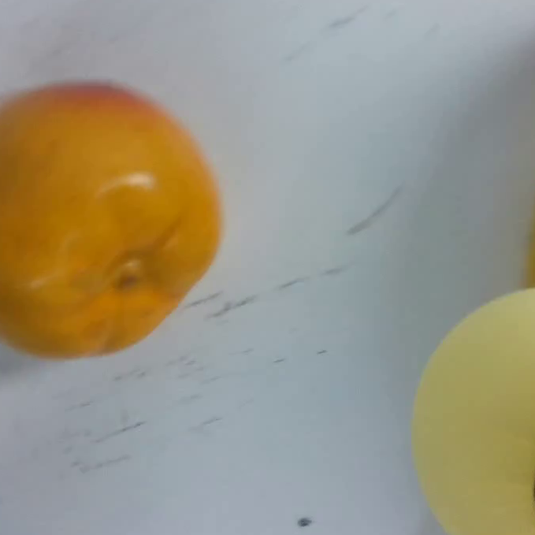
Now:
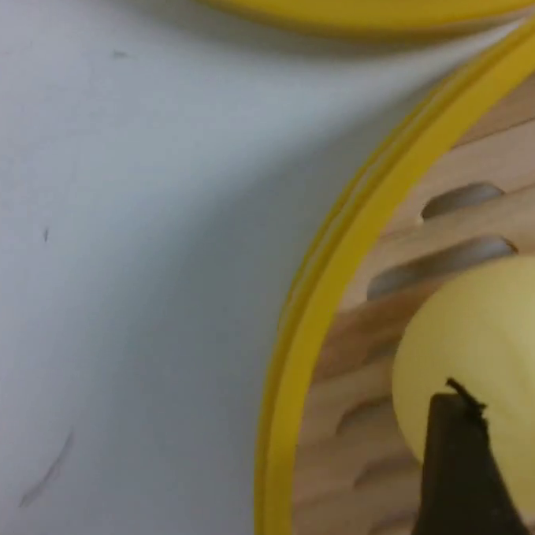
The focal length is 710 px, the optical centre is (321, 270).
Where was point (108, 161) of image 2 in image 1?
[436, 4]
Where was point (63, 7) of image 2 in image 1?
out of view
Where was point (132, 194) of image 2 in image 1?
[447, 30]
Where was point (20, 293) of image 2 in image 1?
[354, 84]
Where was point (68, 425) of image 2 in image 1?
[365, 185]
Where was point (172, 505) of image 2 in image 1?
[424, 259]
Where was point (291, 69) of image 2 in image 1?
out of view
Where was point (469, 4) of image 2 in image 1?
out of view
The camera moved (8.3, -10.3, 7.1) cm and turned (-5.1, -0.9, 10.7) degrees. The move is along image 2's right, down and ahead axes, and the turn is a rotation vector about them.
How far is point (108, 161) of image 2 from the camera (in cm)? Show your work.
Same point in image 1: (436, 4)
Lens distortion: small
With the camera's turn undone = (436, 4) rotated by (5.1, 0.9, -10.7) degrees = (393, -90)
Shift in x = 393 − 108 = 285 px
Pixels from centre = 393 − 321 = 72 px
Depth = (focal length × move right − pixels from centre × move ahead) ÷ shift = (710 × 8.3 − 72 × 7.1) ÷ 285 = (5893 − 511.2) ÷ 285 = 5381.8 ÷ 285 = 18.9 cm
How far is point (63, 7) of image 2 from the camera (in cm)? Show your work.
Same point in image 1: out of view, so can't triangulate
Depth by eye ≈ 18.5 cm
